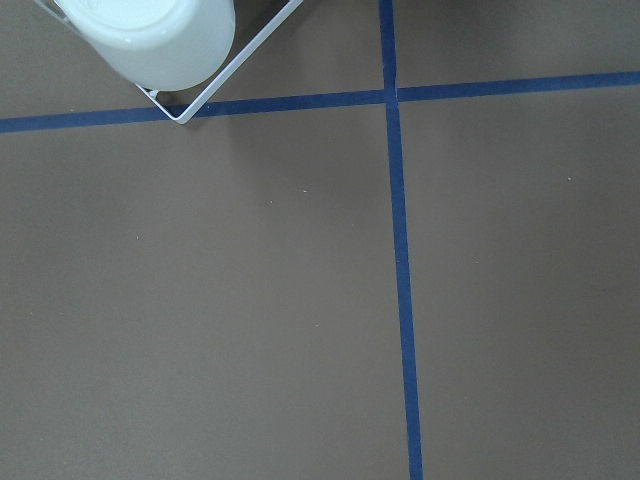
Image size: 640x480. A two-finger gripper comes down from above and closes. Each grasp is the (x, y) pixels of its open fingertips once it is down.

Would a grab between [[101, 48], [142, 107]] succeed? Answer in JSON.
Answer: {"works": false, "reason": "misses"}

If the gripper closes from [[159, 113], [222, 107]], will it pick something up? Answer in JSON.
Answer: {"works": false, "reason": "slips"}

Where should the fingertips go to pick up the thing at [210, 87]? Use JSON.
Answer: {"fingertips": [[198, 69], [221, 109]]}

